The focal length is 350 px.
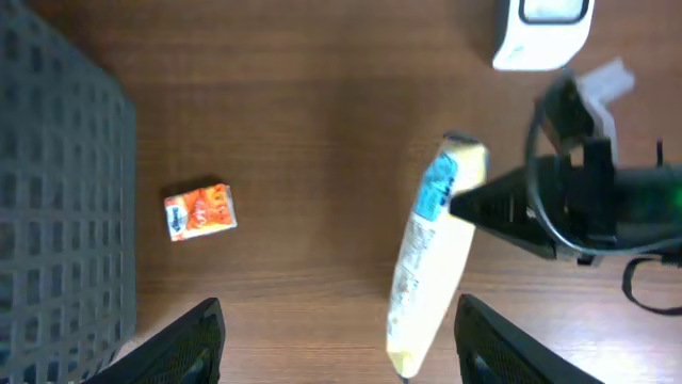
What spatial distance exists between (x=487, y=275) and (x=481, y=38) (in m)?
0.298

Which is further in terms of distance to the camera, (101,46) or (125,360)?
(101,46)

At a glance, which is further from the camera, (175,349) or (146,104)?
(146,104)

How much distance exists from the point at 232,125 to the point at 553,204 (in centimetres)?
36.4

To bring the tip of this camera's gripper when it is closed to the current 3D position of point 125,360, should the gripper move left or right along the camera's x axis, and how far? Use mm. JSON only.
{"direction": "left", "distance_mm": 39}

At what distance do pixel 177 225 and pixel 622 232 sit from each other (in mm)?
413

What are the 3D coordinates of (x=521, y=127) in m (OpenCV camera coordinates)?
(0.224, -0.081, 0.430)

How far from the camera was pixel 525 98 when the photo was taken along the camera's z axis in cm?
43.2

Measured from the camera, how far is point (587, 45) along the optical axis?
1.427ft

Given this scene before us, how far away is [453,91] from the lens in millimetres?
436

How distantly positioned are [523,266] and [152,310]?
459mm

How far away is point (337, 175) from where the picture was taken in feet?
1.418

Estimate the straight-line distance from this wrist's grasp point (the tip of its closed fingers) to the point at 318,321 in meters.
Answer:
0.349

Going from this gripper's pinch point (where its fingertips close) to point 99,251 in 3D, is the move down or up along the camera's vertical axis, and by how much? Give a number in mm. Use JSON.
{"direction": "down", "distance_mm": 25}

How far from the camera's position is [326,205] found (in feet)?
1.411

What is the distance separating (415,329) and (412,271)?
5.0 cm

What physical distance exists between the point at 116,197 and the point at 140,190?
53mm

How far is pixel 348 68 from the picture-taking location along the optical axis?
442mm

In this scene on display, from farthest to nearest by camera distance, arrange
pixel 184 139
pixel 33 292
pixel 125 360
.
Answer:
pixel 184 139, pixel 33 292, pixel 125 360

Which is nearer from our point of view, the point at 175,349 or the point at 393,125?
the point at 175,349

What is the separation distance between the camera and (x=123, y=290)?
0.393 metres

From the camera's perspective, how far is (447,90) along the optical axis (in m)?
0.436

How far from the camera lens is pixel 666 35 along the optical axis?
43.3 cm

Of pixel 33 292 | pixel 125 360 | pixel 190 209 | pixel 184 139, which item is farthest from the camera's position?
pixel 184 139

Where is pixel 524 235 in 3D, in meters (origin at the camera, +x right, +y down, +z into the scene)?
(0.125, 0.029, 0.235)

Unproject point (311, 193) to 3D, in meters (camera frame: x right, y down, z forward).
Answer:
(-0.038, 0.001, 0.432)

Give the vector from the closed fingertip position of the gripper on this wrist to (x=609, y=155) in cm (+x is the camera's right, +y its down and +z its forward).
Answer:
(15.9, -5.6, 10.7)
